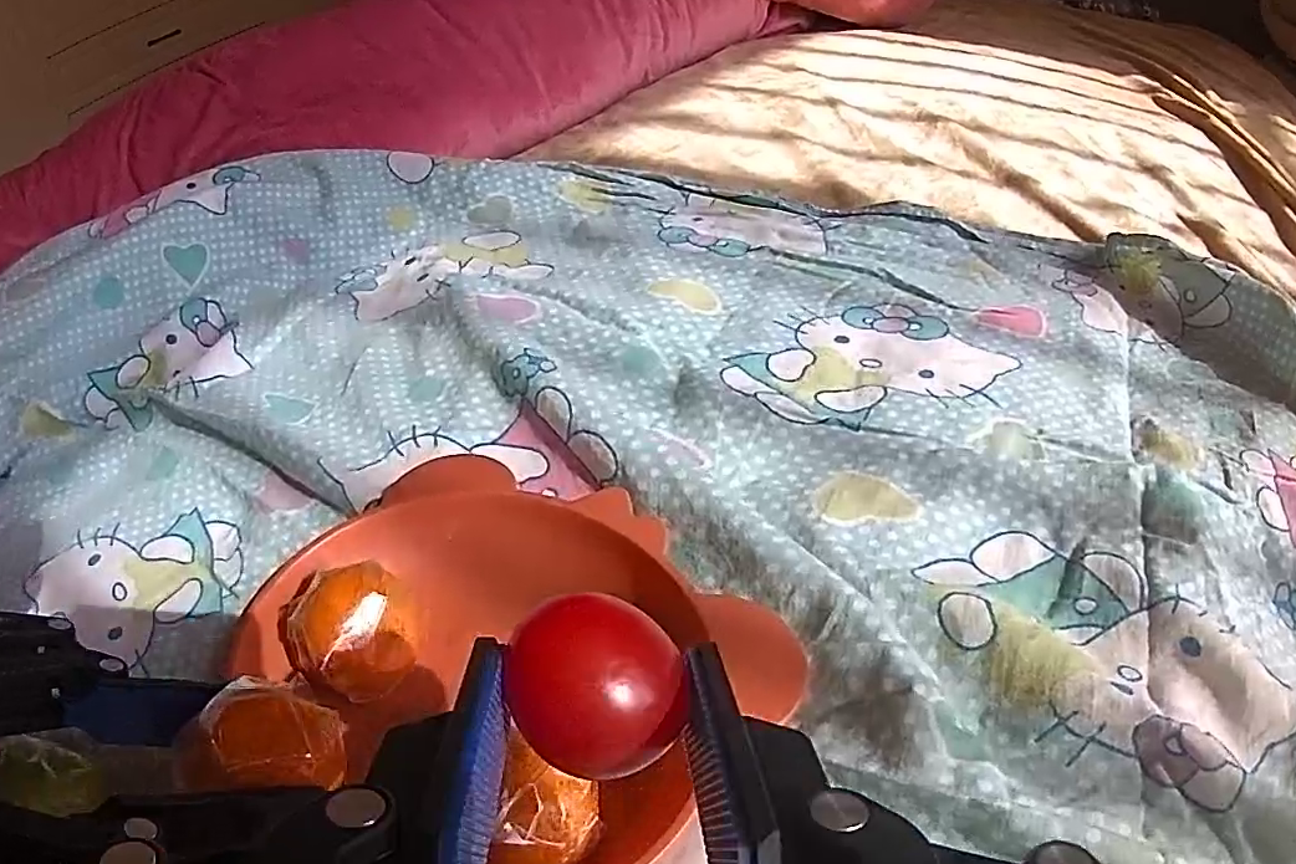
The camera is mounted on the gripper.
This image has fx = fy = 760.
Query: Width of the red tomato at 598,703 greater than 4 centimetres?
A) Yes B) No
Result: B
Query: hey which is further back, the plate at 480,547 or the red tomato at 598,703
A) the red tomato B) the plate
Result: B
